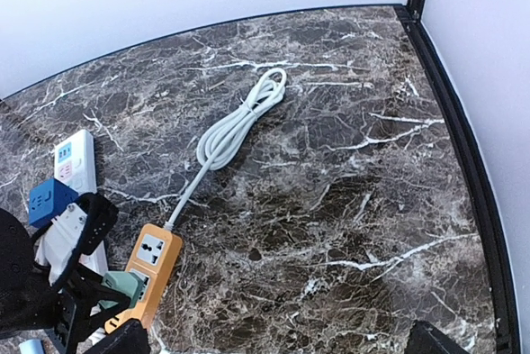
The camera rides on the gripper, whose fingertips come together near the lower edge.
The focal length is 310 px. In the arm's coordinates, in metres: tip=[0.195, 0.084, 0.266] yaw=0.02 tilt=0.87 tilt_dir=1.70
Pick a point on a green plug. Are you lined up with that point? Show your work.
Green plug: pixel (125, 283)
Where the gripper would land if it went straight down: (308, 321)
Offset right in the image ≈ -0.199 m
Offset up in the image ≈ 0.032 m
Image right, in the arm's axes = (cos(yaw), sin(yaw)) = (cos(0.02), sin(0.02)) = (1.000, 0.020)
Image up, in the arm's axes = (-sin(yaw), cos(yaw)) = (-0.020, 1.000)
Move = offset right · image right + offset up · image up = -0.199 · (1.000, 0.020) + 0.032 · (-0.020, 1.000) = (-0.200, 0.028) m
Target = tip + move = (0.195, 0.084) + (-0.200, 0.028) = (-0.005, 0.112) m
Length of the move = √((-0.200)² + 0.028²) = 0.202 m
Lined up (within 0.02 m)? 0.202 ≥ 0.02, so no
